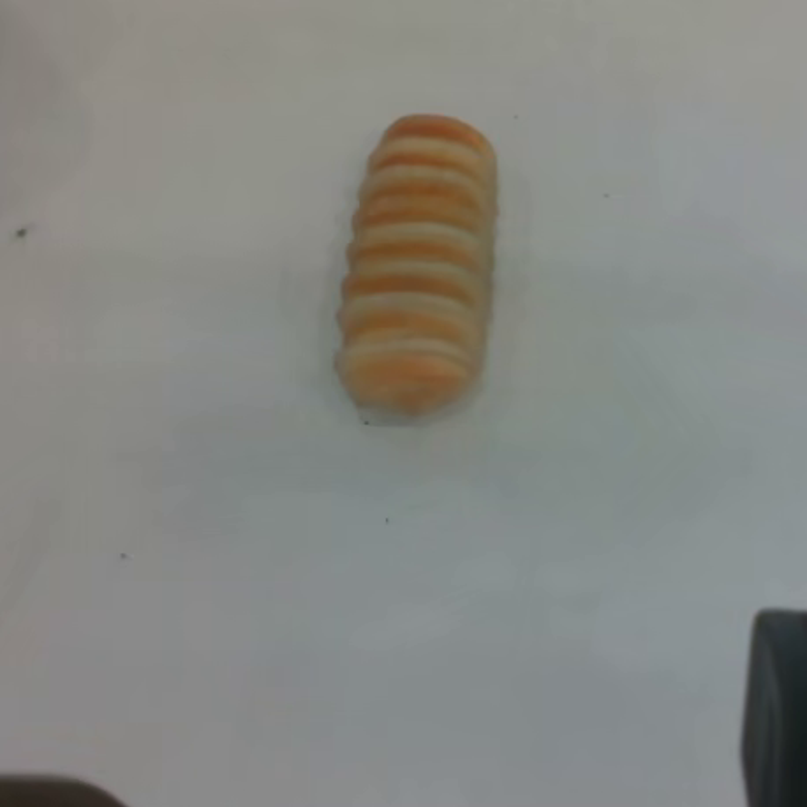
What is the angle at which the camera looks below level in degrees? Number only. 63
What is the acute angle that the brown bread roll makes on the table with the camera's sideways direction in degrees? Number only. 84
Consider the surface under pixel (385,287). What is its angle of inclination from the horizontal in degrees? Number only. 13
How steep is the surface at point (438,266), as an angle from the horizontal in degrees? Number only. 10
